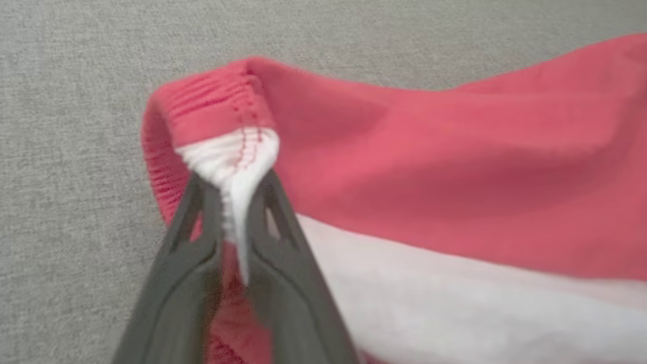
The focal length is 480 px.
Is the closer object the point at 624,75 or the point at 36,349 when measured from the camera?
the point at 36,349

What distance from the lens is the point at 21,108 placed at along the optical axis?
15.7 cm

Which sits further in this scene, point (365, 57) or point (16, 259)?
point (365, 57)

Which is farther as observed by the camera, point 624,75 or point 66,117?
point 624,75

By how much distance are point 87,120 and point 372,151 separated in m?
0.10

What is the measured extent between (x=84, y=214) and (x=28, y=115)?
0.156ft

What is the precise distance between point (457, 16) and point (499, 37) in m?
0.03

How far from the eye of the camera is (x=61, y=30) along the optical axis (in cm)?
18.8

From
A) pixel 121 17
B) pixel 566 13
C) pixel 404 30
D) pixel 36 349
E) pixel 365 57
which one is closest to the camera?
pixel 36 349

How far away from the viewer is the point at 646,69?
0.23 metres

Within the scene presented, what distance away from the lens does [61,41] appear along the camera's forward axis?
183 mm

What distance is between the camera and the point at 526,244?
16.0cm

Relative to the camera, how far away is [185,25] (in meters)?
0.21

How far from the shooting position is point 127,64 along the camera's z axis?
18.7 cm

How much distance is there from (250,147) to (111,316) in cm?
7.3

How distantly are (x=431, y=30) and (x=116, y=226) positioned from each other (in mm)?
207

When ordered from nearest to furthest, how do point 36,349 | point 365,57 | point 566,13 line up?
point 36,349, point 365,57, point 566,13

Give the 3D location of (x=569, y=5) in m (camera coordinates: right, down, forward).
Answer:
(0.176, -0.128, 0.369)

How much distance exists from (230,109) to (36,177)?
0.09 metres

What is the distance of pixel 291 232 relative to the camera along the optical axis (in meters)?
0.08

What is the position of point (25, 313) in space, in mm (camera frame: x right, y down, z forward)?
(-82, 37, 123)

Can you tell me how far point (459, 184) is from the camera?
15.8cm

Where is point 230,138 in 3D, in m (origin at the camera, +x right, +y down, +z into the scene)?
(-0.019, -0.009, 0.098)
